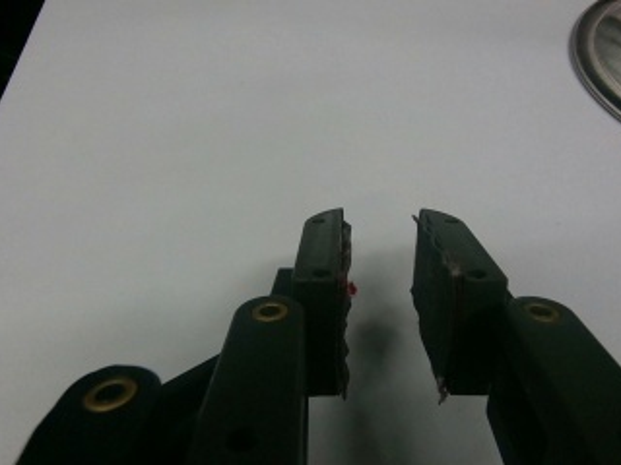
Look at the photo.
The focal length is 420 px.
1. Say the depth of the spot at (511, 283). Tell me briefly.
From the lens, the spot at (511, 283) is about 12.0 cm away.
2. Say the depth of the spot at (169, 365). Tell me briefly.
From the lens, the spot at (169, 365) is about 12.0 cm away.
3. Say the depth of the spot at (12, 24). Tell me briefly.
From the lens, the spot at (12, 24) is about 114.5 cm away.
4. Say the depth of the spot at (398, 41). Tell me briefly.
From the lens, the spot at (398, 41) is about 20.1 cm away.
